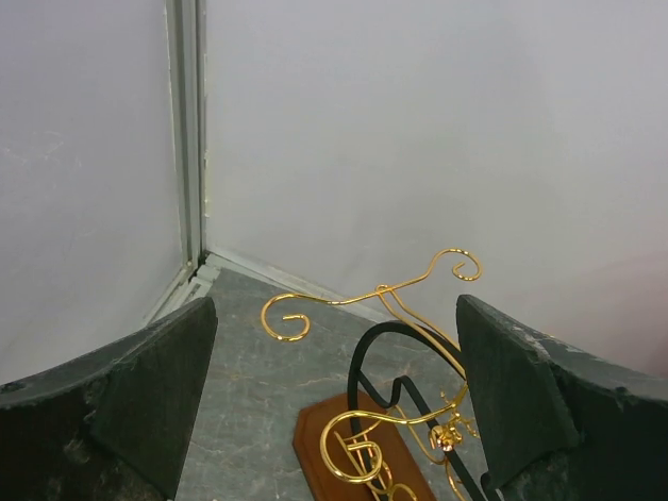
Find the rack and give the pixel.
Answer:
[336, 303]

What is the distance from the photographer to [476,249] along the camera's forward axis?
556 millimetres

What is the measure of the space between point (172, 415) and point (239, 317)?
550 millimetres

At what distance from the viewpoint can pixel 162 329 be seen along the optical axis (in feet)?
0.359

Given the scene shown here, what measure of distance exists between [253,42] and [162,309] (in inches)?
16.76

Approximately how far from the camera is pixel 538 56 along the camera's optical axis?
0.394 meters

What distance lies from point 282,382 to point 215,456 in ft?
0.419

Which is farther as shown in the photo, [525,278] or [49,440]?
[525,278]

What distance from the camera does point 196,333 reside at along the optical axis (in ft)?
0.420

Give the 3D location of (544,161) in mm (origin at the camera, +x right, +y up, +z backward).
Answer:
(233, 99, -454)

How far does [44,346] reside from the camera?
0.451m

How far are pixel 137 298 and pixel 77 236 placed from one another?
7.66 inches

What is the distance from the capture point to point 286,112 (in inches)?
20.54

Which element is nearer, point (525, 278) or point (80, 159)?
point (80, 159)

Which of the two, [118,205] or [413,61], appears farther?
[118,205]

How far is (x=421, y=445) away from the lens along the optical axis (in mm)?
549

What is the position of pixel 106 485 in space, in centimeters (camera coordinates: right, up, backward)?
(-4.4, -4.5, -8.0)

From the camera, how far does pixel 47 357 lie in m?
0.461
